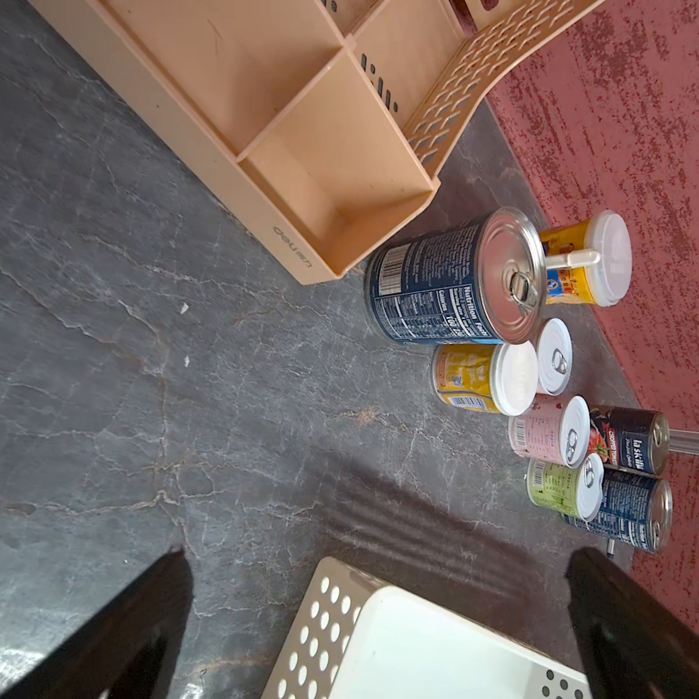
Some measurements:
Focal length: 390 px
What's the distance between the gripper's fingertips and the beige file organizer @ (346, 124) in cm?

22

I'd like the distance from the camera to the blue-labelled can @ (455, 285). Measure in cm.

25

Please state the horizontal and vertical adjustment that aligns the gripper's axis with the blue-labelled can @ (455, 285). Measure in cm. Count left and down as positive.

(-5, -1)

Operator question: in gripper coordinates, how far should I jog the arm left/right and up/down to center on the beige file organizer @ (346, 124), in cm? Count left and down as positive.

(2, -9)

